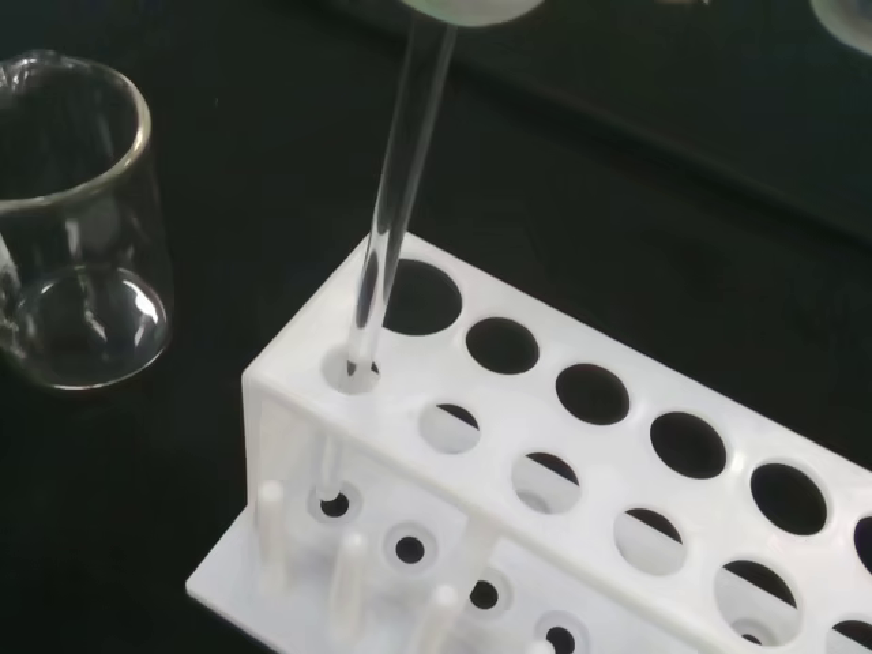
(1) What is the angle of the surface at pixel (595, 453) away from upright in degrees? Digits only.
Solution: 89
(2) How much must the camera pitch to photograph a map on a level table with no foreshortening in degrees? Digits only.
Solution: 38
